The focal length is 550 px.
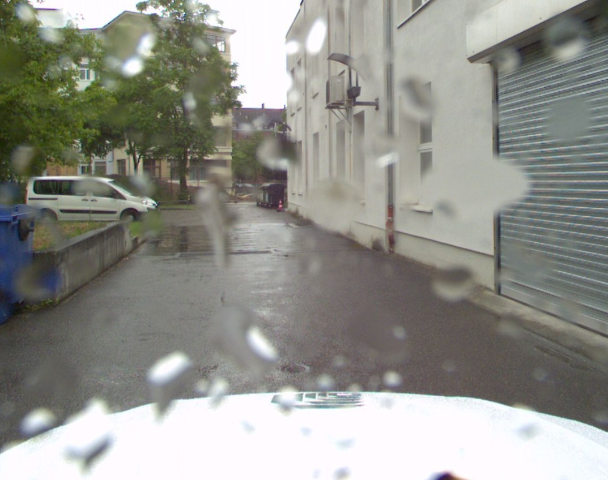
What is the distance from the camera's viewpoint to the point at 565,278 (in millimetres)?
6174

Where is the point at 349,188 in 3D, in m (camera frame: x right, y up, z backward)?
(1.26, 1.45, -15.06)

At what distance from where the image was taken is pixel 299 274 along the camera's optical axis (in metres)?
9.42

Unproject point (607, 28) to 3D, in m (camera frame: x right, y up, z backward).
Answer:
(3.00, 2.08, -5.22)

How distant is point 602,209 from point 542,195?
101cm

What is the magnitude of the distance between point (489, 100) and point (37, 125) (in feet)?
28.8

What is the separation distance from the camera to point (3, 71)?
10363 millimetres

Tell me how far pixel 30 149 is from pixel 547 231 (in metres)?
10.3

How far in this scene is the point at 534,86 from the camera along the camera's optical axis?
6445 mm

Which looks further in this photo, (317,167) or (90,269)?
(317,167)

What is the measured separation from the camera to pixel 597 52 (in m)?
5.34

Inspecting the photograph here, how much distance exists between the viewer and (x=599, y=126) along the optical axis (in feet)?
17.8

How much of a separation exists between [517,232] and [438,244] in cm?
257

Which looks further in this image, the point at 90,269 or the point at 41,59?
the point at 41,59

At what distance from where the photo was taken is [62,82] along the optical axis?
1221 cm

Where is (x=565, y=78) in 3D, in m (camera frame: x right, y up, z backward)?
(2.90, 1.78, -5.92)

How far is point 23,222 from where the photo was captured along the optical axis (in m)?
6.16

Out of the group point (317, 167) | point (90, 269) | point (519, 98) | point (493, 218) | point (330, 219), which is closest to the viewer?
point (519, 98)

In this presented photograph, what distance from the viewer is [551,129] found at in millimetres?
6220

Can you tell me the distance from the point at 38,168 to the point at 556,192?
11252 millimetres

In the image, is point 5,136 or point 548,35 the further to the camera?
point 5,136

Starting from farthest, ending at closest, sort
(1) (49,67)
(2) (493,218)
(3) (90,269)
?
1. (1) (49,67)
2. (3) (90,269)
3. (2) (493,218)

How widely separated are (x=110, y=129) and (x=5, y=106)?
27.8 m
